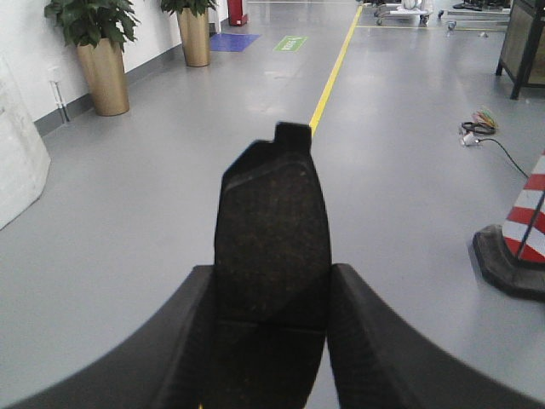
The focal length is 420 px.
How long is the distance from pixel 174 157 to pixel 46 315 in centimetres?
120.3

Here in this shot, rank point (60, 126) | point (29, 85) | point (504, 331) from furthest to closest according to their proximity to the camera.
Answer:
point (60, 126), point (29, 85), point (504, 331)

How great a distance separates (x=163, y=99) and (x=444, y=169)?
7.124 feet

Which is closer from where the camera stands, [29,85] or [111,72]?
[29,85]

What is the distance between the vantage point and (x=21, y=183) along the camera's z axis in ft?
6.564

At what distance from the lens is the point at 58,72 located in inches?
110.34

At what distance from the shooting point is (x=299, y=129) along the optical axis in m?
0.121

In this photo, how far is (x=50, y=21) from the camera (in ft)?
8.853

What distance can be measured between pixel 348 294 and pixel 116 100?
3.234 m

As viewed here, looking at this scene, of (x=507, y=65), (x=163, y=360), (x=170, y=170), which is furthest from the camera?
(x=507, y=65)

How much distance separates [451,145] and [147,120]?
2.008 metres

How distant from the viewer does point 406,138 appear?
262.1cm

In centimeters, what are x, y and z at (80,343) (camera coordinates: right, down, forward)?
(-60.5, 48.7, 134.6)

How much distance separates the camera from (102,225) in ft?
6.238

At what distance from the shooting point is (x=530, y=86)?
310.0 centimetres

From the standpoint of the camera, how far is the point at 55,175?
2326mm

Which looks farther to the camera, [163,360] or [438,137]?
[438,137]

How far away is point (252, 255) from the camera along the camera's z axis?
11.4 cm

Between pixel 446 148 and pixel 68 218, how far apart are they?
207.5 cm

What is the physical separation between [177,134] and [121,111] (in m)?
0.647

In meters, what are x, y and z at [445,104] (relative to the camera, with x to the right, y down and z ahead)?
(1.284, -0.635, 3.105)

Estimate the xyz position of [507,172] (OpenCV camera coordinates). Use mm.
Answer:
(1245, -96, 2232)

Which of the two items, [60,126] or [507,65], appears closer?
[60,126]
